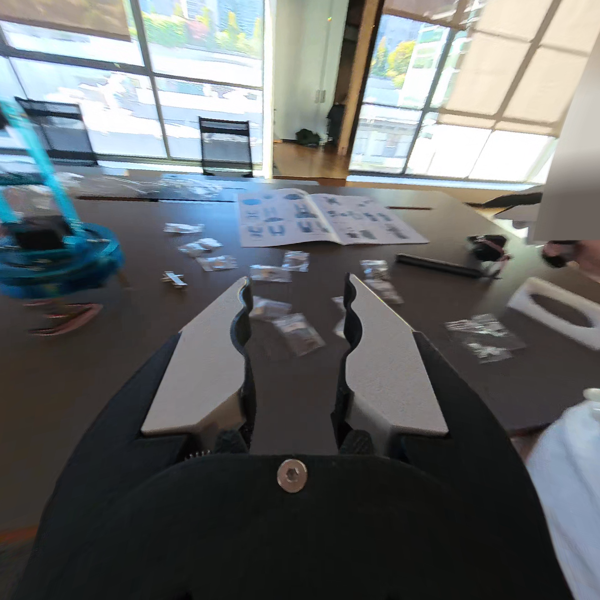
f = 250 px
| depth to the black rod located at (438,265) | 0.472 meters. |
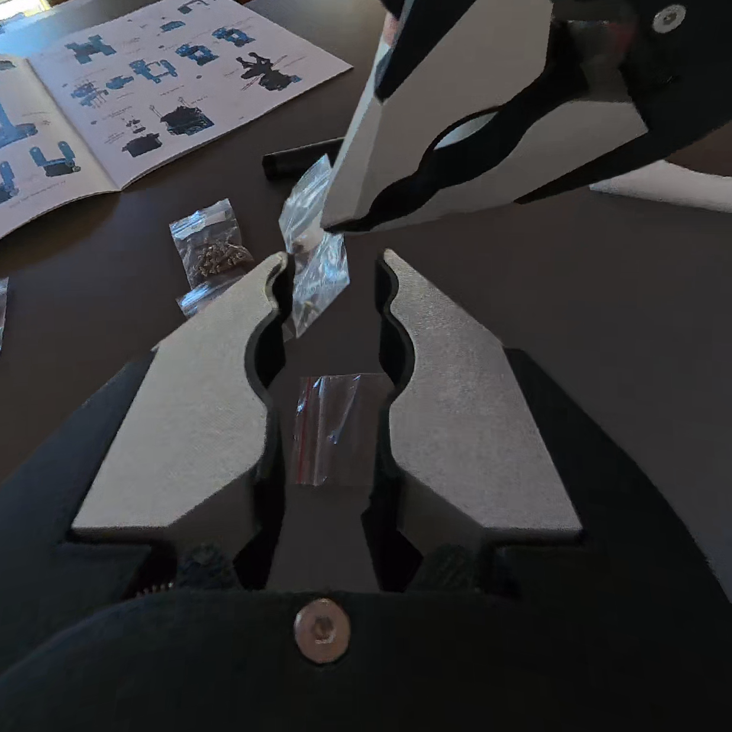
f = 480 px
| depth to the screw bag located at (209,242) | 0.275 meters. |
